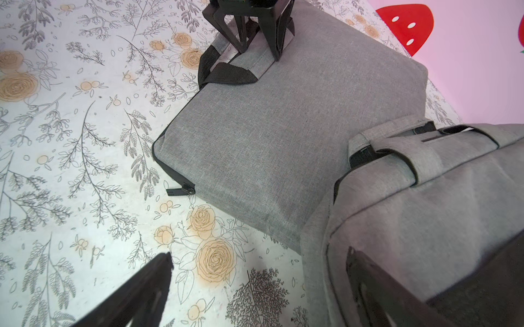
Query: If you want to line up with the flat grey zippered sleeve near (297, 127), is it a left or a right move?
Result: right
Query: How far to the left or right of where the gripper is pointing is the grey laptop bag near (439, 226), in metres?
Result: 0.130 metres to the right
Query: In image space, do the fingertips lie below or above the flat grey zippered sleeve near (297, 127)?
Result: below
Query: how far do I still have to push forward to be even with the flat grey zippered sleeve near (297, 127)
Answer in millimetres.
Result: 155 millimetres
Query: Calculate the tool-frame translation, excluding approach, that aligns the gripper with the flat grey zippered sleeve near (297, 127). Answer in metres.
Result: 0.046 metres to the right and 0.022 metres up
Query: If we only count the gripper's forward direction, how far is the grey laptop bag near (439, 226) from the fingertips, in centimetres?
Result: 3.8 centimetres
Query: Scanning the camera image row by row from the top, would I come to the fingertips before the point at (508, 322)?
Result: yes
